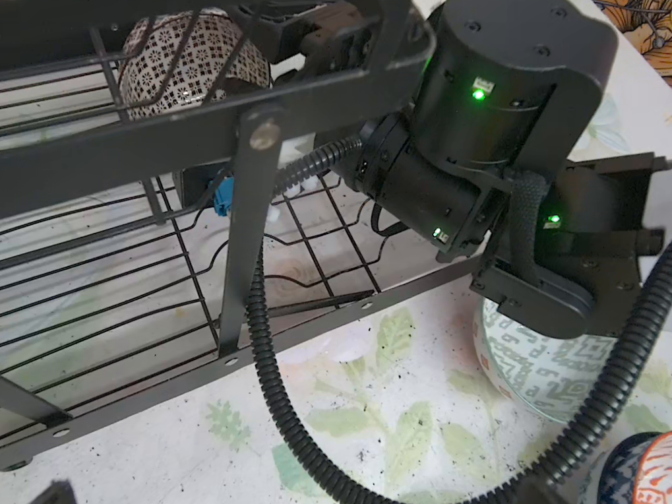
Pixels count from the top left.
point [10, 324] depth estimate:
28 cm
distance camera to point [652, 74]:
61 cm
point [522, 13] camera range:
18 cm
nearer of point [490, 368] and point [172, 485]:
point [172, 485]
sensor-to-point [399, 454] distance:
32 cm
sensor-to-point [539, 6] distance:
18 cm
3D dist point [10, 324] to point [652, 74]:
75 cm
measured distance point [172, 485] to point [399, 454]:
16 cm
